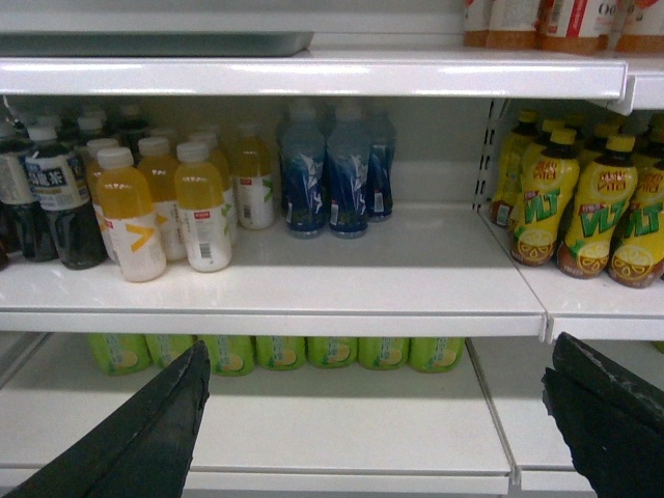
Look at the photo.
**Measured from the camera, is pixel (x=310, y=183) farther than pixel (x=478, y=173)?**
no

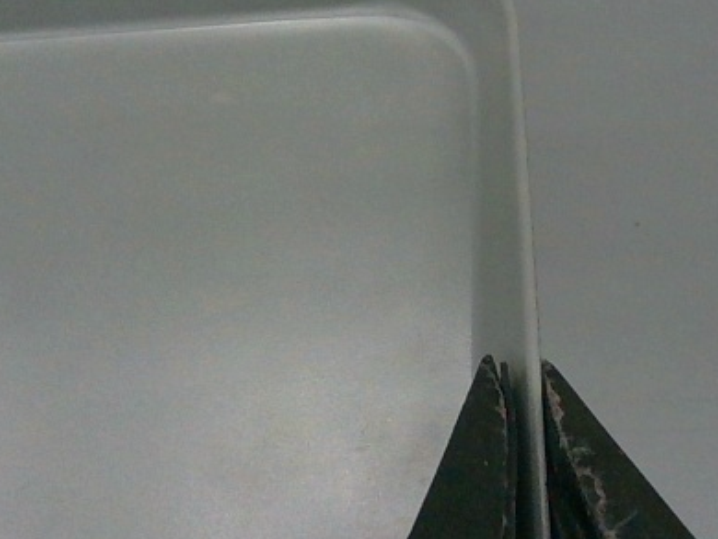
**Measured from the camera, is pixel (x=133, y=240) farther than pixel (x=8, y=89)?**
no

